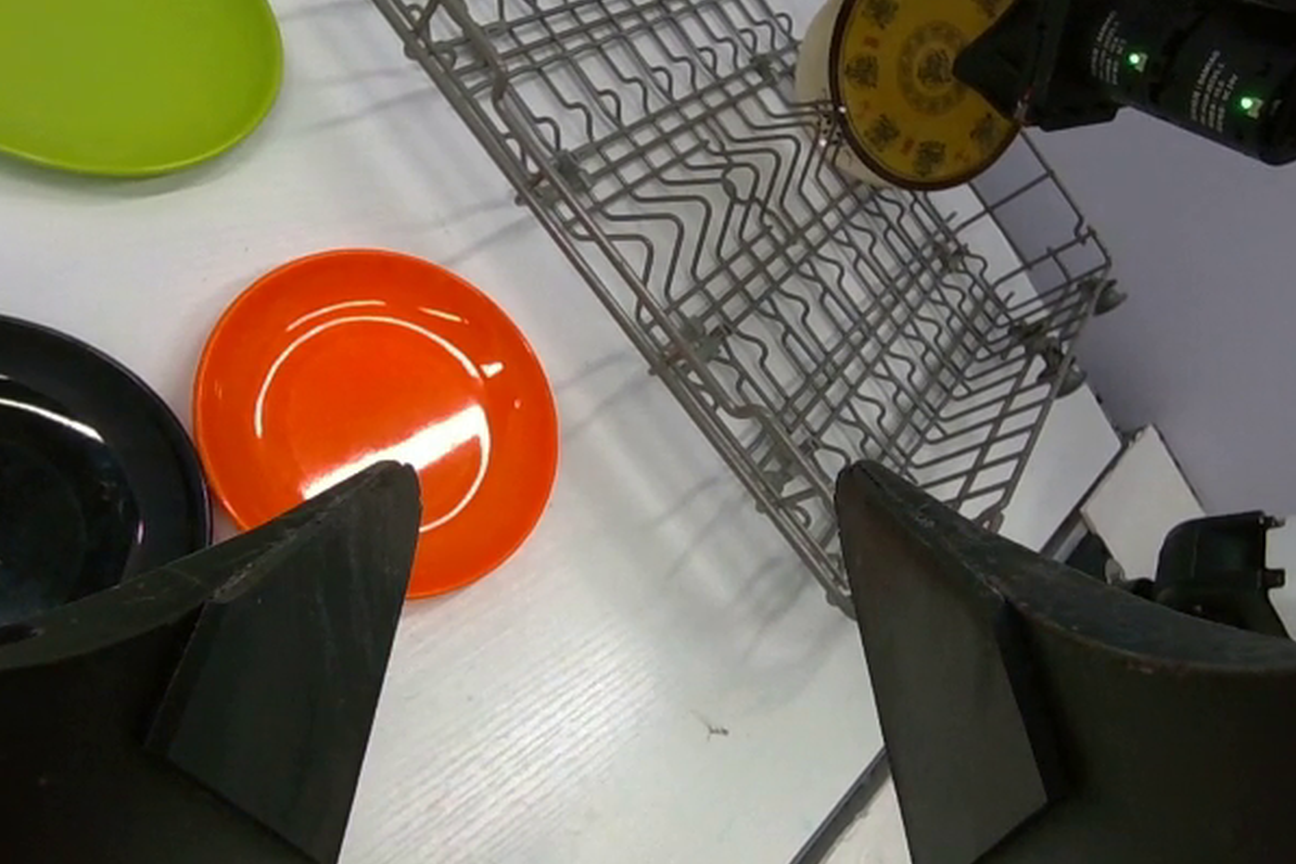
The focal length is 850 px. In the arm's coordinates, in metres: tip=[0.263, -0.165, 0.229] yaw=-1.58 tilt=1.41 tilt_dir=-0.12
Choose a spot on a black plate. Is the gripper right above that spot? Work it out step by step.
Black plate: pixel (81, 480)
Going straight down, the gripper lands at: (310, 651)
Gap right in the image ≈ -0.086 m
Gap up in the image ≈ 0.046 m
Image right, in the arm's axes = (cos(yaw), sin(yaw)) = (cos(-1.58), sin(-1.58)) = (-0.009, -1.000)
Image up, in the arm's axes = (-sin(yaw), cos(yaw)) = (1.000, -0.009)
Move = gap right × image right + gap up × image up = -0.086 × (-0.009, -1.000) + 0.046 × (1.000, -0.009) = (0.047, 0.086) m
New position = tip + move = (0.263, -0.165) + (0.047, 0.086) = (0.310, -0.079) m
Length of the move = √(0.047² + 0.086²) = 0.098 m
Lined up (within 0.02 m)? 0.098 ≥ 0.02, so no
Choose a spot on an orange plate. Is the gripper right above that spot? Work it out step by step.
Orange plate: pixel (352, 361)
Going straight down, the gripper lands at: (310, 651)
Gap right in the image ≈ -0.006 m, after correcting for the viewing angle (in raw pixels, the point is right of the landing spot)
Gap up in the image ≈ 0.117 m
Image right, in the arm's axes = (cos(yaw), sin(yaw)) = (cos(-1.58), sin(-1.58)) = (-0.009, -1.000)
Image up, in the arm's axes = (-sin(yaw), cos(yaw)) = (1.000, -0.009)
Move = gap right × image right + gap up × image up = -0.006 × (-0.009, -1.000) + 0.117 × (1.000, -0.009) = (0.117, 0.005) m
New position = tip + move = (0.263, -0.165) + (0.117, 0.005) = (0.380, -0.160) m
Length of the move = √(0.117² + 0.005²) = 0.117 m
Lined up (within 0.02 m)? 0.117 ≥ 0.02, so no
